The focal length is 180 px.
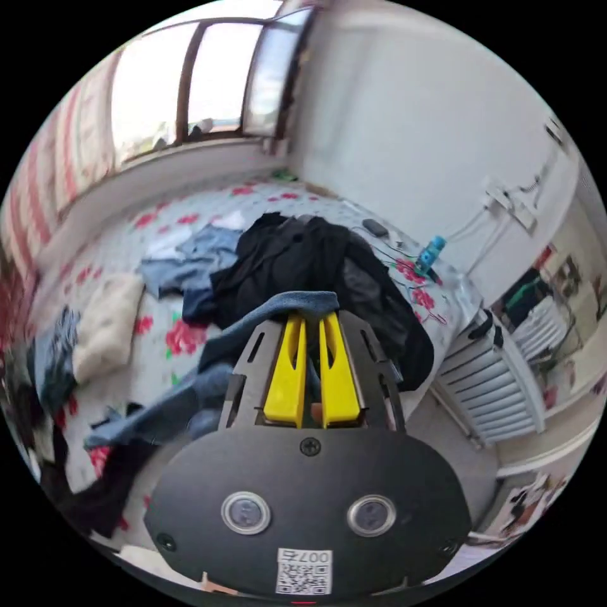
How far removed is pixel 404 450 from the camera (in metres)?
0.040

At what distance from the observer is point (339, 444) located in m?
0.045

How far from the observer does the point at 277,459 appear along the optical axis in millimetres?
41

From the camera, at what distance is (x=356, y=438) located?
45mm

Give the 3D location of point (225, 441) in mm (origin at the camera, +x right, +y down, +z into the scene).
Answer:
(-25, 42, 45)

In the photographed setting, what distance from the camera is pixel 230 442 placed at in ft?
0.145

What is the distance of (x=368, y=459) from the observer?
0.130ft

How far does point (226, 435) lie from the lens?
47mm

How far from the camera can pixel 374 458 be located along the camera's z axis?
4.0cm

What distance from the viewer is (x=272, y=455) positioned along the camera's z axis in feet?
0.138
